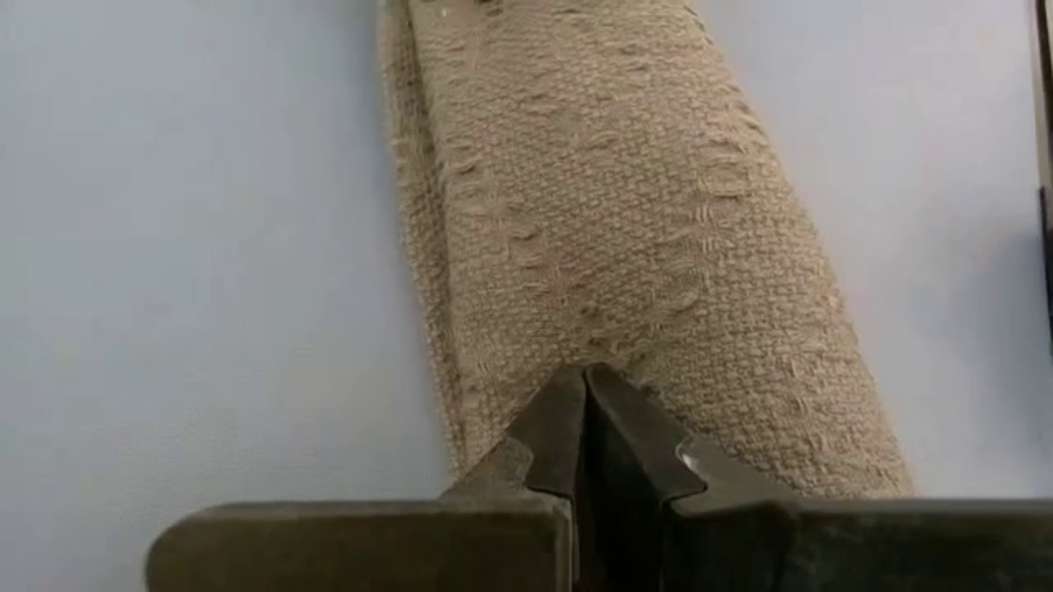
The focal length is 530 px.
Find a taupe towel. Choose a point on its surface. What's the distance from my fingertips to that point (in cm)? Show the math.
Where the fingertips would meet: at (580, 394), depth ~ 11.0 cm
Taupe towel: at (612, 244), depth ~ 11.0 cm
Forward = object depth - fingertip depth = 11.0 - 11.0 = 0.0 cm
Right of the fingertips ~ 0.7 cm
Down from the fingertips ~ -3.1 cm
Total distance = sqrt(forward**2 + right**2 + down**2) = sqrt(0.0**2 + 0.7**2 + (-3.1)**2) = 3.2 cm
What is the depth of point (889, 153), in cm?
17.2
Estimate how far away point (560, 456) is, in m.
0.07
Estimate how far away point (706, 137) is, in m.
0.11
